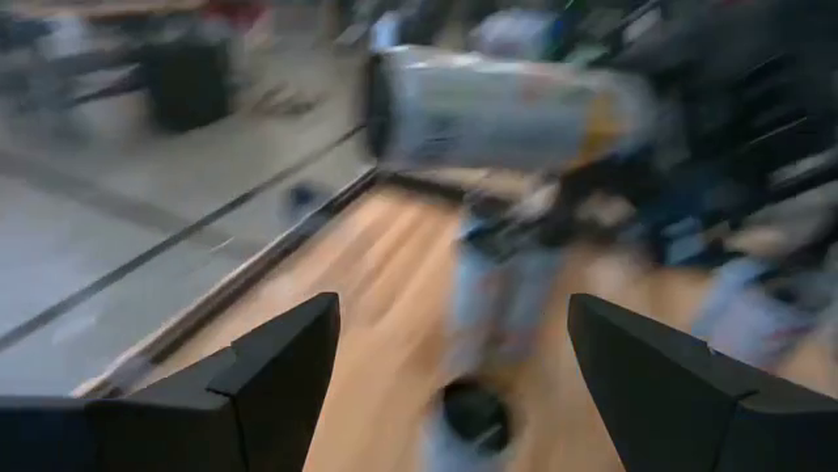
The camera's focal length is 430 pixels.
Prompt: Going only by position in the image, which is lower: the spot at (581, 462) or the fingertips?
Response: The spot at (581, 462).

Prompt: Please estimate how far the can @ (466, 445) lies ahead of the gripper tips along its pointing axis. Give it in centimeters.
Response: 9.3 centimeters.

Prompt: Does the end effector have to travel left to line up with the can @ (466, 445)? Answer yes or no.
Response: No.

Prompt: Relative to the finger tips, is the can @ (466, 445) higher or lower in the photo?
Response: Lower.

